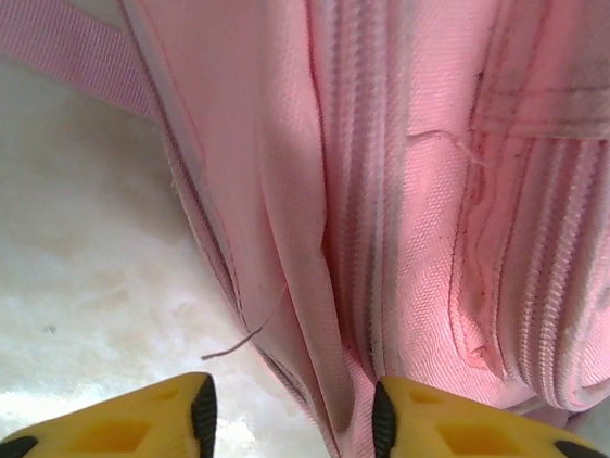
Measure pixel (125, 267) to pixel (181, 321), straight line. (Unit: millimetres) 32
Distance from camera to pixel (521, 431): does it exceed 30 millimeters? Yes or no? Yes
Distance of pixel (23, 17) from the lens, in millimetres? 136
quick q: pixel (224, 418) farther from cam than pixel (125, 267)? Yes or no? Yes
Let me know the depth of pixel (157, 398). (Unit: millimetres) 77
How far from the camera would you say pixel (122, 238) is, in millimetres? 157
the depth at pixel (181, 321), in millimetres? 172
